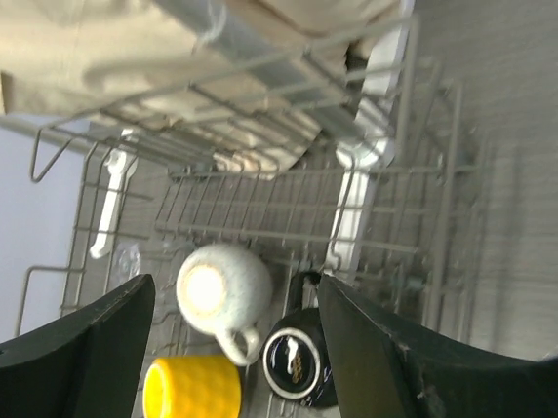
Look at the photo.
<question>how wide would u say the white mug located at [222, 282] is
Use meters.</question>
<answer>Around 0.091 meters</answer>
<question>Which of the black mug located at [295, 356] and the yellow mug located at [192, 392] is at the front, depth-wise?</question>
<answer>The black mug</answer>
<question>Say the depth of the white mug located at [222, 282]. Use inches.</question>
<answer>Around 14.4 inches</answer>
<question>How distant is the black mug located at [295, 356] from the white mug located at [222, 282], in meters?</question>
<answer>Around 0.121 meters</answer>
